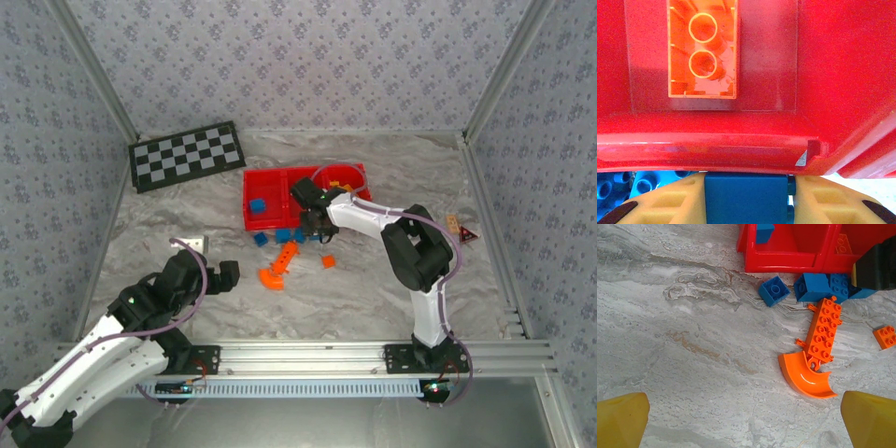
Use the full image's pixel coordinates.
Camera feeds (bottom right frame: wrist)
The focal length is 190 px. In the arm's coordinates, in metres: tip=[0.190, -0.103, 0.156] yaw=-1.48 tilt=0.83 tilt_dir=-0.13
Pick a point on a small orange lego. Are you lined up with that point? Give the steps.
Small orange lego: at (886, 336)
Where the gripper would land if it went straight down: (714, 402)
Gap right in the image ≈ 0.267 m
Gap up in the image ≈ 0.099 m
Image right, in the arm's axes = (cos(yaw), sin(yaw)) = (cos(-1.48), sin(-1.48)) = (0.091, -0.996)
Image up, in the arm's axes = (-sin(yaw), cos(yaw)) = (0.996, 0.091)
Move = gap right × image right + gap up × image up = 0.267 × (0.091, -0.996) + 0.099 × (0.996, 0.091) = (0.123, -0.257) m
Goal = tip + move = (0.190, -0.103) + (0.123, -0.257) = (0.313, -0.360) m
Distance to move = √(0.123² + (-0.257)²) = 0.285 m
Lined up (within 0.02 m)? 0.285 ≥ 0.02, so no
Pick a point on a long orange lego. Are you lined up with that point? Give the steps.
Long orange lego: at (822, 330)
Where the gripper would land if it went straight down: (714, 402)
Gap right in the image ≈ 0.144 m
Gap up in the image ≈ 0.095 m
Image right, in the arm's axes = (cos(yaw), sin(yaw)) = (cos(-1.48), sin(-1.48)) = (0.091, -0.996)
Image up, in the arm's axes = (-sin(yaw), cos(yaw)) = (0.996, 0.091)
Move = gap right × image right + gap up × image up = 0.144 × (0.091, -0.996) + 0.095 × (0.996, 0.091) = (0.108, -0.135) m
Goal = tip + move = (0.190, -0.103) + (0.108, -0.135) = (0.298, -0.238) m
Distance to move = √(0.108² + (-0.135)²) = 0.173 m
Lined up (within 0.02 m)? 0.173 ≥ 0.02, so no
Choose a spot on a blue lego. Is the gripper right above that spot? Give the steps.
Blue lego: at (763, 227)
Where the gripper would land if it went straight down: (714, 402)
Gap right in the image ≈ 0.057 m
Gap up in the image ≈ 0.248 m
Image right, in the arm's axes = (cos(yaw), sin(yaw)) = (cos(-1.48), sin(-1.48)) = (0.091, -0.996)
Image up, in the arm's axes = (-sin(yaw), cos(yaw)) = (0.996, 0.091)
Move = gap right × image right + gap up × image up = 0.057 × (0.091, -0.996) + 0.248 × (0.996, 0.091) = (0.252, -0.034) m
Goal = tip + move = (0.190, -0.103) + (0.252, -0.034) = (0.442, -0.137) m
Distance to move = √(0.252² + (-0.034)²) = 0.254 m
Lined up (within 0.02 m)? 0.254 ≥ 0.02, so no
